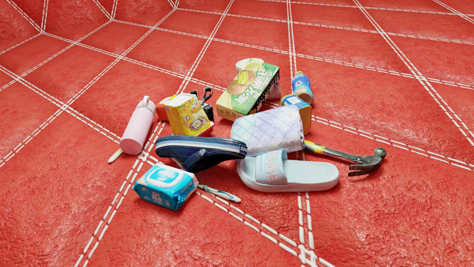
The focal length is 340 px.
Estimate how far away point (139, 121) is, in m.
1.006
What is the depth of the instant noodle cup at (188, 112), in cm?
100.1
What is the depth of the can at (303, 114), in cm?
99.1
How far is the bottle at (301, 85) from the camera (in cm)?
119.1
